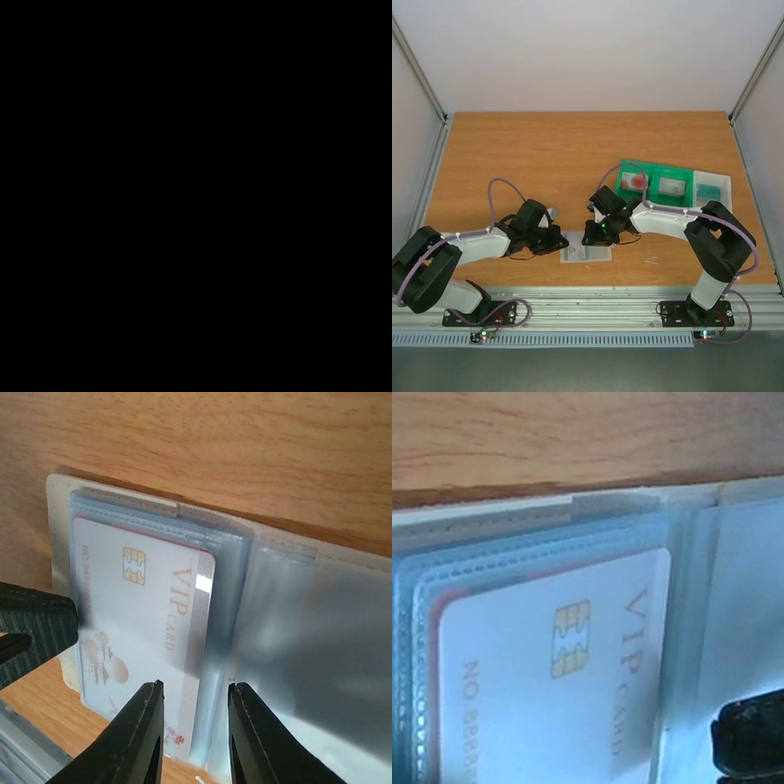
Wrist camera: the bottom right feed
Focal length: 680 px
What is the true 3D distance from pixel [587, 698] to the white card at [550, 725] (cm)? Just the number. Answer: 1
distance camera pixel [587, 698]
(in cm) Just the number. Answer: 11
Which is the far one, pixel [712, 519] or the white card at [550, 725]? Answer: pixel [712, 519]
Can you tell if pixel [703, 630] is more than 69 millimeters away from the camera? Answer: yes
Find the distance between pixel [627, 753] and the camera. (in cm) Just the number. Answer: 13
